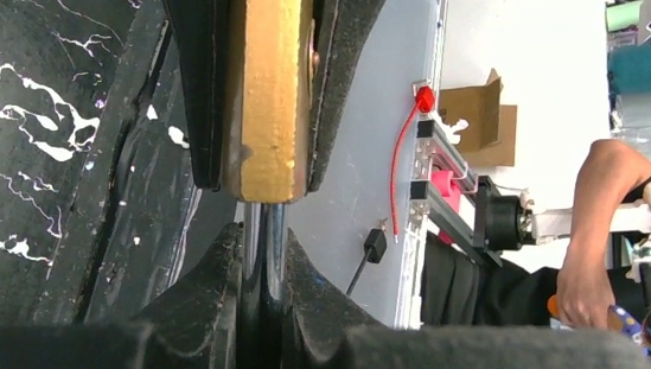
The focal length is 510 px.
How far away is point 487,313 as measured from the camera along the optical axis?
111.7 cm

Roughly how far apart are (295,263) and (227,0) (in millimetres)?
54

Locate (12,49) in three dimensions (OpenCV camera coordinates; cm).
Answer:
(-18.8, -8.1, 28.5)

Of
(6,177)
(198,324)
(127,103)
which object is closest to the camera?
(198,324)

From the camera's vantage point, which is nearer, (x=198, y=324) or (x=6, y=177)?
(x=198, y=324)

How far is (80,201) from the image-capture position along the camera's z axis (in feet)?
1.064

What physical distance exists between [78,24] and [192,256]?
195 millimetres

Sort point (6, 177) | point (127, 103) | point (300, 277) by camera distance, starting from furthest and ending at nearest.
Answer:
point (127, 103), point (6, 177), point (300, 277)

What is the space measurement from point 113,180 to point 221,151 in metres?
0.271

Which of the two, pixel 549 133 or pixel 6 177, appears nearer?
pixel 6 177

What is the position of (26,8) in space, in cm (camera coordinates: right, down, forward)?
(-18.4, -10.8, 29.4)

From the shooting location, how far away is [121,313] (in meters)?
0.352

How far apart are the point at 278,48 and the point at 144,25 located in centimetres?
33.8

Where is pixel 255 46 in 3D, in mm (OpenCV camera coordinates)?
(-11, -22, 79)

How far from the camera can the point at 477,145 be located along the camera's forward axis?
217.8 cm

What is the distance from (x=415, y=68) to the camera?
0.864 m

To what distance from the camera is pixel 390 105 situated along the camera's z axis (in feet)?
2.521

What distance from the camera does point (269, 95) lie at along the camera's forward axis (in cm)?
7.9

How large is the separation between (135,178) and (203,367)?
1.152ft

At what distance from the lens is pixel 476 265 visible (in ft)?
3.712

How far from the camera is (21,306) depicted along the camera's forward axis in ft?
0.942

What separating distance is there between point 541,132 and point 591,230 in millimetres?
1567

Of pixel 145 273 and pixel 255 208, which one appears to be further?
pixel 145 273
